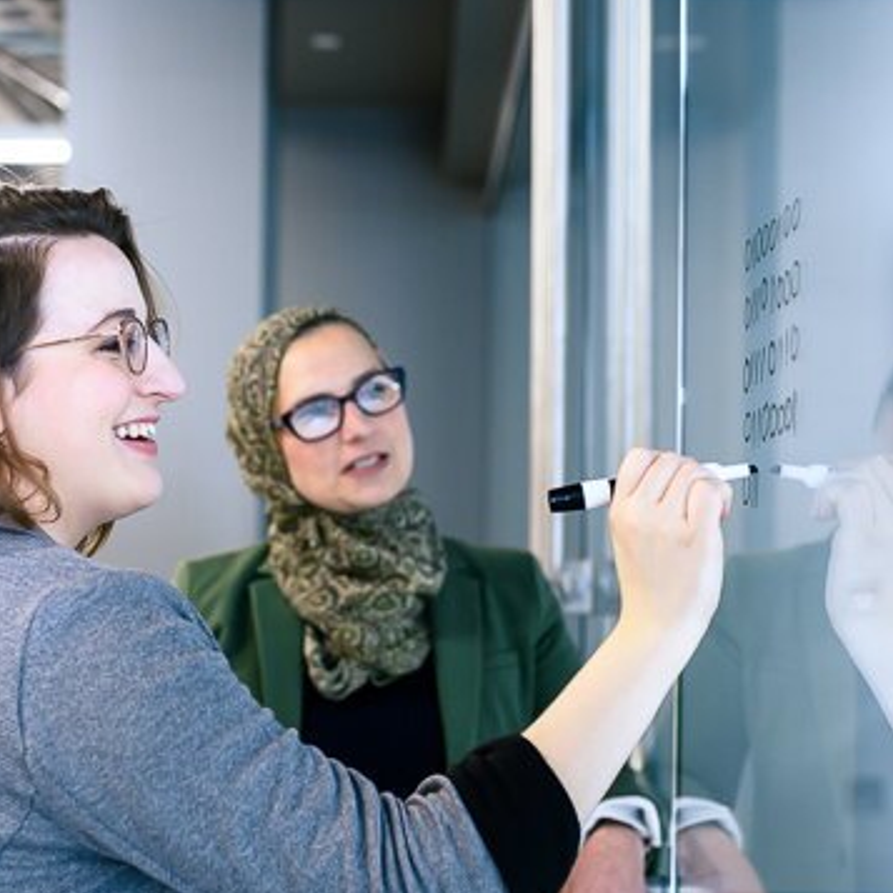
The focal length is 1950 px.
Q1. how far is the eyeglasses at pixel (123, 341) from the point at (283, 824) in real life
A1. Approximately 0.38 meters.

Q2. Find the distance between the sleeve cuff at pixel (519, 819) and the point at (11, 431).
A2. Approximately 0.44 meters.

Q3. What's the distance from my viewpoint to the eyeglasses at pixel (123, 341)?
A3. Approximately 1.39 meters.

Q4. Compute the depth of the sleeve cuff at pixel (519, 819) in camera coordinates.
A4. Approximately 1.26 meters.

